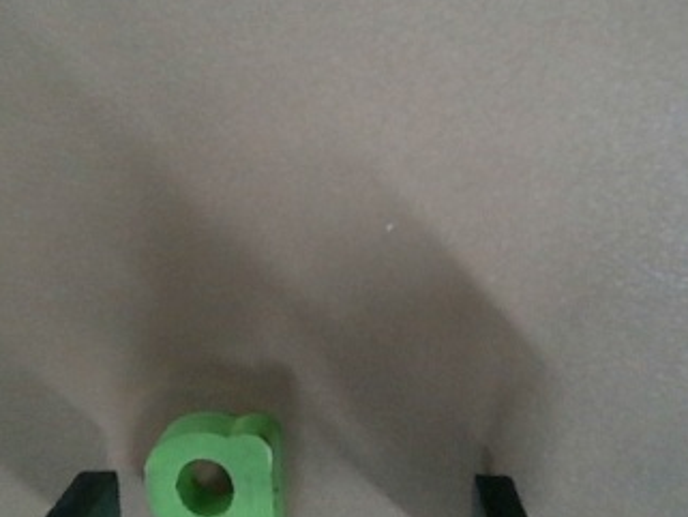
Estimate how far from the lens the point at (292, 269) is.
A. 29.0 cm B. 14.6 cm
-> B.
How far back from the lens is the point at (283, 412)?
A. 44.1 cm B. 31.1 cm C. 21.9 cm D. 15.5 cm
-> D.
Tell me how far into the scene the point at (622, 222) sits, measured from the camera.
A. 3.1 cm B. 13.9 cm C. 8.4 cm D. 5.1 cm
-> B.
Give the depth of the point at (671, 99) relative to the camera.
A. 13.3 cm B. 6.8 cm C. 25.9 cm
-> A.
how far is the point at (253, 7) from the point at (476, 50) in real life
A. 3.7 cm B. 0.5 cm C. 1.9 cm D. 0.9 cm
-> A.
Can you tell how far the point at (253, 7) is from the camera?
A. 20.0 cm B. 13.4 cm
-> B.
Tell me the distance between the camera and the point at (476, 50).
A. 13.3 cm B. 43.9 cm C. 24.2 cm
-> A.
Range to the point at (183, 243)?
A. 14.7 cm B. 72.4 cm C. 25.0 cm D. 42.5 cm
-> A.
